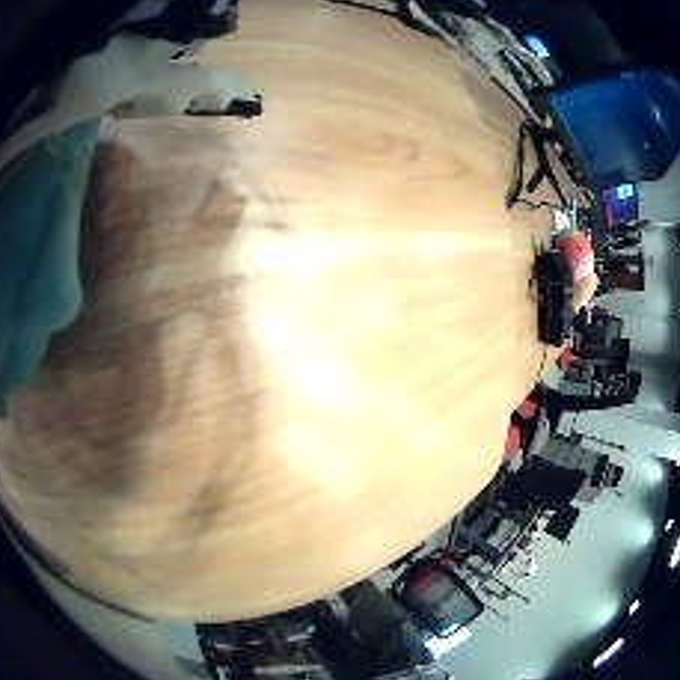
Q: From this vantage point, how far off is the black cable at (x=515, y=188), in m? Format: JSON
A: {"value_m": 0.294}
